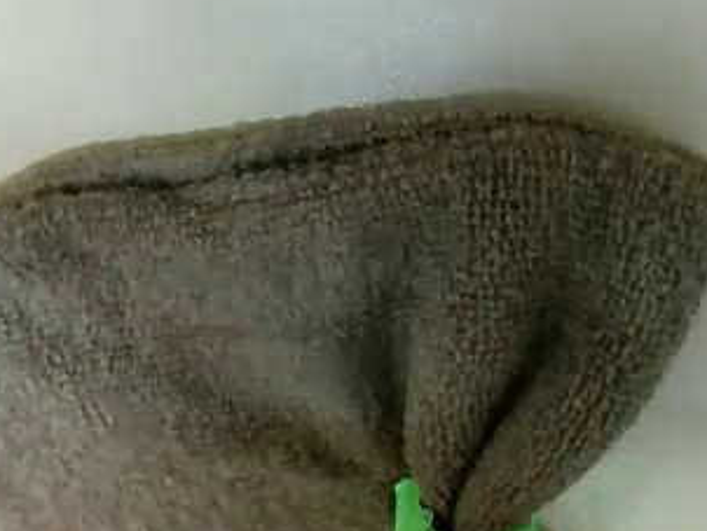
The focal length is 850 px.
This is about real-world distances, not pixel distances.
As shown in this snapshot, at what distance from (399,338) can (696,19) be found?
0.217 feet

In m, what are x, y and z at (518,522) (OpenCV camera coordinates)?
(0.027, 0.041, 0.130)

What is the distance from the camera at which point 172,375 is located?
14.4cm

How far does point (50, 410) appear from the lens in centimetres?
15.1

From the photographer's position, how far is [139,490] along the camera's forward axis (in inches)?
6.09

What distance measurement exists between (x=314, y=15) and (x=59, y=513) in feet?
0.36

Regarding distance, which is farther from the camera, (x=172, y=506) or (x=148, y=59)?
(x=172, y=506)

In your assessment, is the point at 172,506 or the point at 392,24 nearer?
the point at 392,24

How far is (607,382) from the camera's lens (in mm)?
128

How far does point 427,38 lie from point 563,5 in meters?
0.02

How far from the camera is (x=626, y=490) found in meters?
0.15

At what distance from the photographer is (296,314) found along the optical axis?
0.14 metres

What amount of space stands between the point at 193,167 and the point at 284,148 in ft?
0.05

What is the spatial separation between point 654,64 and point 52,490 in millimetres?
134

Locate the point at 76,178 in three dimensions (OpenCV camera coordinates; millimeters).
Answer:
(-46, -15, 135)

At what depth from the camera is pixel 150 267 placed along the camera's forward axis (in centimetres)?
13.7

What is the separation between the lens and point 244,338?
0.455 feet

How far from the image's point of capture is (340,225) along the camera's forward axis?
12.8cm

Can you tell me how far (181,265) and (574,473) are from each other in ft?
0.24

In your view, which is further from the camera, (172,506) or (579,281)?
(172,506)

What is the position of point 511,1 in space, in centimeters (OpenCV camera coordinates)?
(2.3, -3.8, 11.8)
